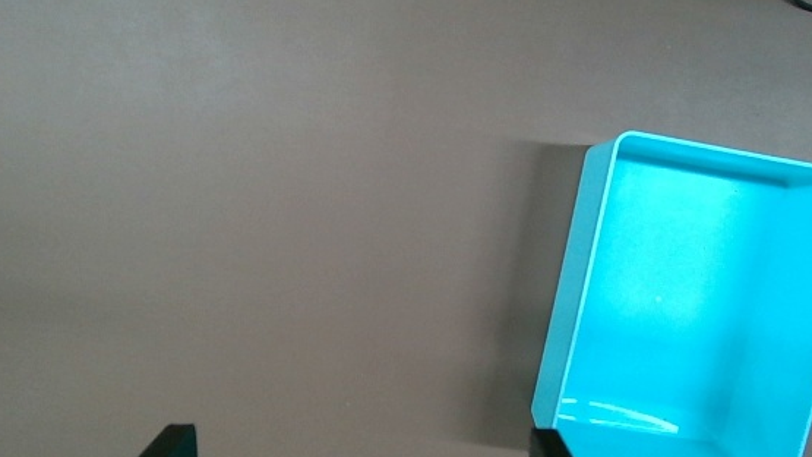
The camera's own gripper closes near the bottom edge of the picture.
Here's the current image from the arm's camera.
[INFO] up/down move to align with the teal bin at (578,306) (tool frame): down 1.9 in
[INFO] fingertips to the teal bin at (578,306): 15.6 in
